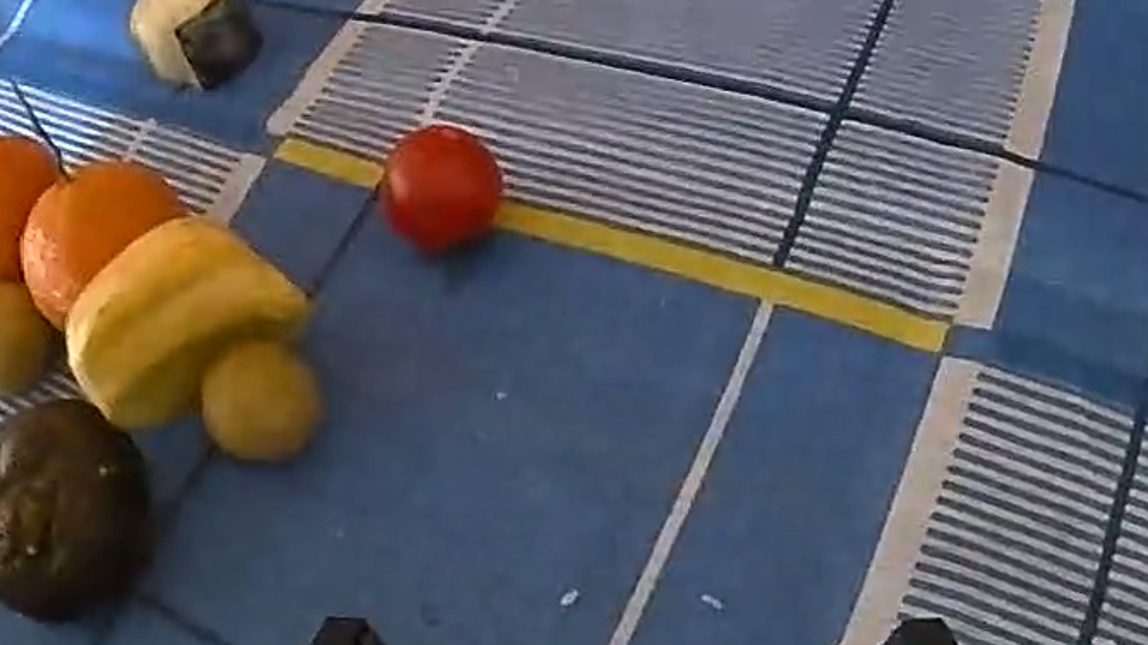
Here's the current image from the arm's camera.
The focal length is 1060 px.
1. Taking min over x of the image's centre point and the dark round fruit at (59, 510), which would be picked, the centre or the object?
the object
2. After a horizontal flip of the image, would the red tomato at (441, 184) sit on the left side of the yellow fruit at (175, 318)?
yes
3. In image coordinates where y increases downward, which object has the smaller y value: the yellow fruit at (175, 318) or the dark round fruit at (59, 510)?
the yellow fruit
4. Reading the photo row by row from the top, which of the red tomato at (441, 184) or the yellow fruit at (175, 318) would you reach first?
the red tomato
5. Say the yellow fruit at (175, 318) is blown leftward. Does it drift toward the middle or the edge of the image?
the edge
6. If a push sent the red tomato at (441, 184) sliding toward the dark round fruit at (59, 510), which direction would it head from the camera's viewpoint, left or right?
left
